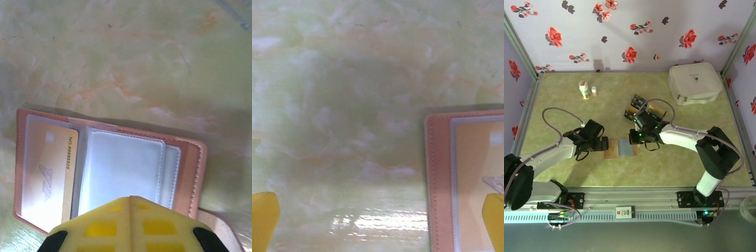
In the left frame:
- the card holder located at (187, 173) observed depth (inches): 5
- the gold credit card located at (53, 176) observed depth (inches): 7
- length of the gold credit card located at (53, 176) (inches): 4
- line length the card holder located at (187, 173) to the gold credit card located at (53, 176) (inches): 4
